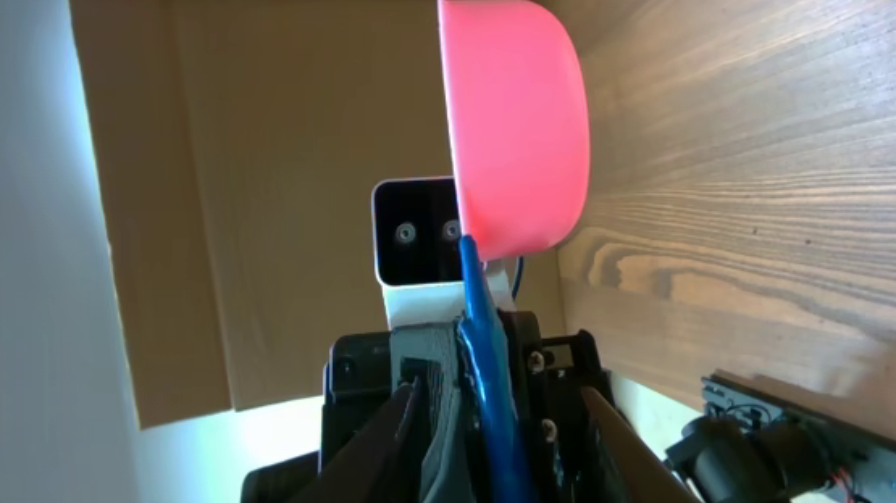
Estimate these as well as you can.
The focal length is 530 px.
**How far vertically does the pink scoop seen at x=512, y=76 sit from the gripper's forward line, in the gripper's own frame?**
Shift 0.049 m up to line up.

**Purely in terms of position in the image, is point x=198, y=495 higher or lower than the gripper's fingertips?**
Point x=198, y=495 is lower in the image.

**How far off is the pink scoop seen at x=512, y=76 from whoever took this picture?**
Roughly 0.131 m.

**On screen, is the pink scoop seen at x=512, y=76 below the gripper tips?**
No.

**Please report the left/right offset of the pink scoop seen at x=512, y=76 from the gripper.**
Approximately 0.003 m to the right.

